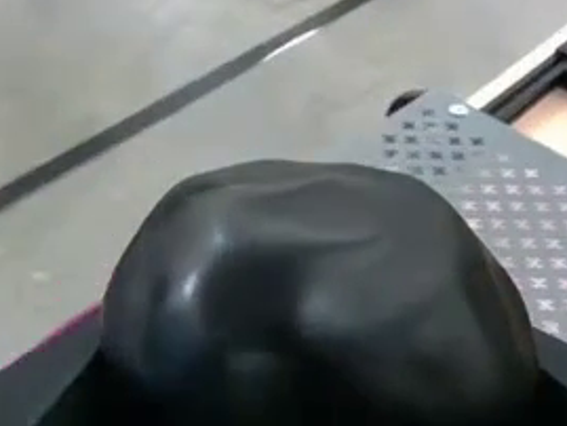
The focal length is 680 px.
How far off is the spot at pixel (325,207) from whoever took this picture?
about 0.084 m

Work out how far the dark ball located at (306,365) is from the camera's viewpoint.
about 0.072 m

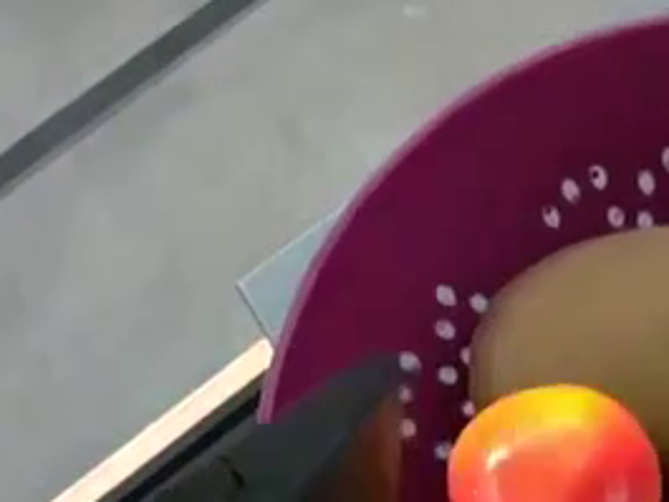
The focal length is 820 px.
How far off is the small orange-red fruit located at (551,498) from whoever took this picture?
about 0.109 m

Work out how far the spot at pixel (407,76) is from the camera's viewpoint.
about 1.467 m

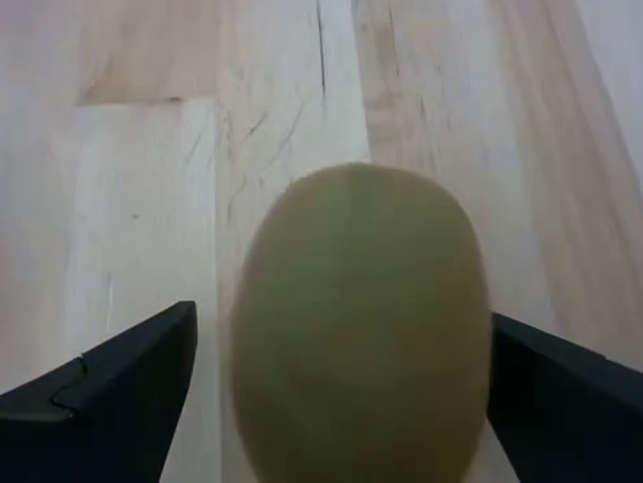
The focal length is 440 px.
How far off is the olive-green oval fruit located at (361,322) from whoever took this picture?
about 0.081 m

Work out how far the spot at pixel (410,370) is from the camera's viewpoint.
about 0.080 m

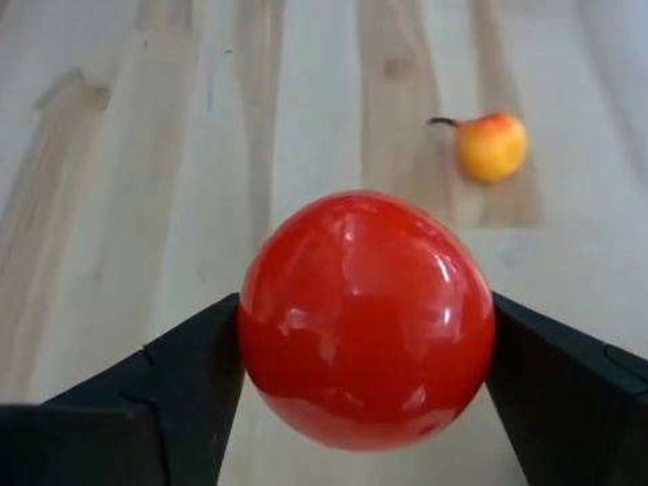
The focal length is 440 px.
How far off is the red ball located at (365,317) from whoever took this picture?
about 0.077 m

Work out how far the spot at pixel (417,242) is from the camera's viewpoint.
about 0.083 m

